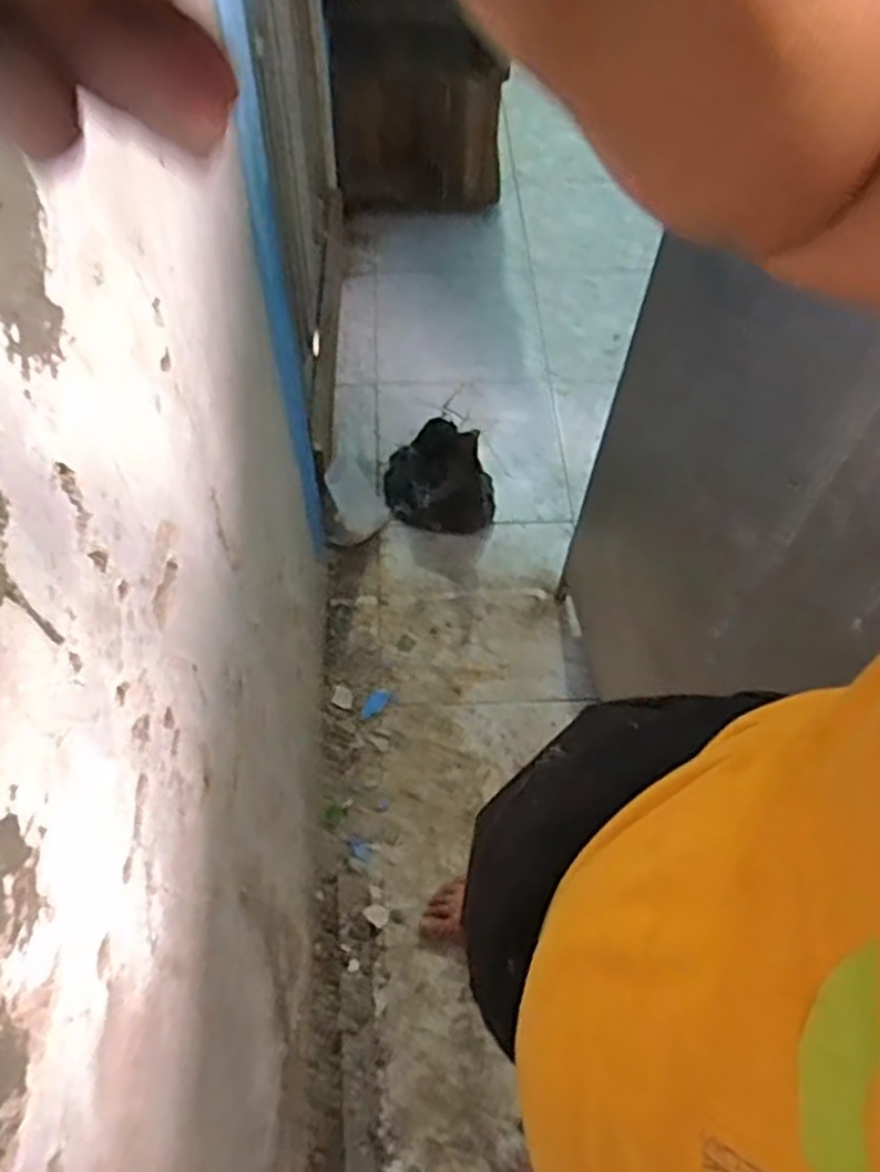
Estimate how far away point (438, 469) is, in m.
1.623
